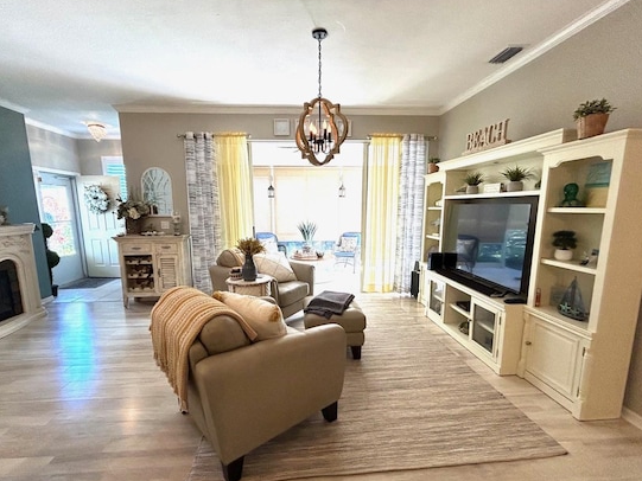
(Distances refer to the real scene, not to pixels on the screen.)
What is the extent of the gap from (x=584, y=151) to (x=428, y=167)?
220 centimetres

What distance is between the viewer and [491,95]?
3516mm

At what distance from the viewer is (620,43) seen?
216cm

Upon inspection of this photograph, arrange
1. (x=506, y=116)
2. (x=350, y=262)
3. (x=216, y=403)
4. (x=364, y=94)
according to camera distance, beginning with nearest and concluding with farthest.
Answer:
(x=216, y=403)
(x=506, y=116)
(x=364, y=94)
(x=350, y=262)

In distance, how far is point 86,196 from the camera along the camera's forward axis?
581cm

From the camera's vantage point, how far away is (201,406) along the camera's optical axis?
1.49 m

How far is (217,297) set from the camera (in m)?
1.96

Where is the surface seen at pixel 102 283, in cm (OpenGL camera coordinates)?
(-406, -82, -567)

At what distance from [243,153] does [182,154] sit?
86 cm

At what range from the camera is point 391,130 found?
15.4ft

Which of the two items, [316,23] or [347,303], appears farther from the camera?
[347,303]

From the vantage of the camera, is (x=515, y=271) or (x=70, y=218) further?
(x=70, y=218)

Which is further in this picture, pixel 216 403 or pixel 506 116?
pixel 506 116

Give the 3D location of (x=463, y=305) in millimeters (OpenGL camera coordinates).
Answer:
(1526, -704, -3331)

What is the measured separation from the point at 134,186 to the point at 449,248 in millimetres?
4339

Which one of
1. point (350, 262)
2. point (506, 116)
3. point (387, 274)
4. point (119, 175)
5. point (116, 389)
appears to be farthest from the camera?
point (350, 262)

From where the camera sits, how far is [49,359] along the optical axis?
2822 mm

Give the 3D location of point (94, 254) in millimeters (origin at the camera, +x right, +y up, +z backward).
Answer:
(-4451, -284, -6021)

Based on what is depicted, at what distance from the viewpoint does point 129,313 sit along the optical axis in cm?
407

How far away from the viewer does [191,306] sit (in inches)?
63.6

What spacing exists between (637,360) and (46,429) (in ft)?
12.6

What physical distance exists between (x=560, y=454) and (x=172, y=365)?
7.31ft

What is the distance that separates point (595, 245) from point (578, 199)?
0.35m
